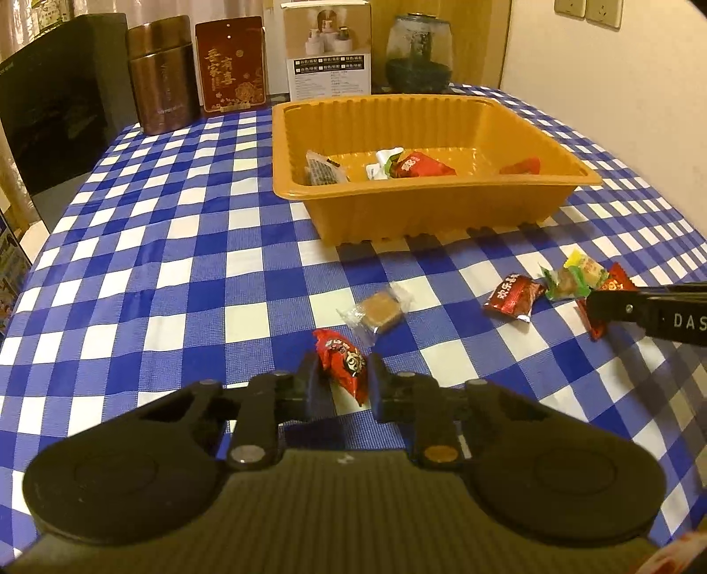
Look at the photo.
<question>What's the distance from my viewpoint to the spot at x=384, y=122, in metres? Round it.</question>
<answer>Around 0.35 m</answer>
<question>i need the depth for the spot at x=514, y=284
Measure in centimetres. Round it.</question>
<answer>Around 20 cm</answer>
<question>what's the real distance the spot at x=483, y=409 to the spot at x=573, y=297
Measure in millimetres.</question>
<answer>Around 187 mm</answer>
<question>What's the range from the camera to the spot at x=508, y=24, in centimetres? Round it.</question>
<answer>Around 54 cm</answer>
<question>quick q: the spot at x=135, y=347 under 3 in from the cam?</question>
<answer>No</answer>
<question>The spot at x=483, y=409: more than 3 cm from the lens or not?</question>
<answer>Yes</answer>
